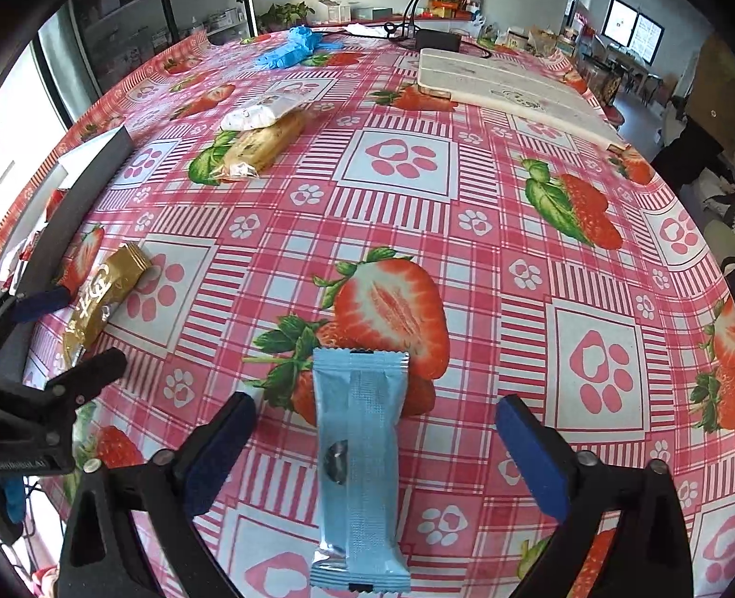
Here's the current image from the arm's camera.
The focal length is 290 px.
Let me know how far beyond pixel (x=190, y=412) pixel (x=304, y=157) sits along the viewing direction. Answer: 7.3 centimetres.
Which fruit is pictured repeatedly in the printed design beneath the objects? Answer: Strawberries
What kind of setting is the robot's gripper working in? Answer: Indoors, over a covered table
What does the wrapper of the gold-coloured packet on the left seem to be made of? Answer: It seems to be made of shiny foil or metallic plastic film.
